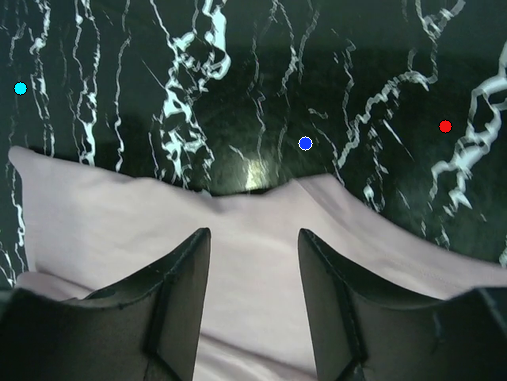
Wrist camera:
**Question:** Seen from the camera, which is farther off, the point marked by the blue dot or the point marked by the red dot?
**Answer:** point marked by the blue dot

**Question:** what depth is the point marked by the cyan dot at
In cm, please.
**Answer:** 31.8

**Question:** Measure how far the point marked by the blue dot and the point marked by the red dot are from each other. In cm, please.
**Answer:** 9.1

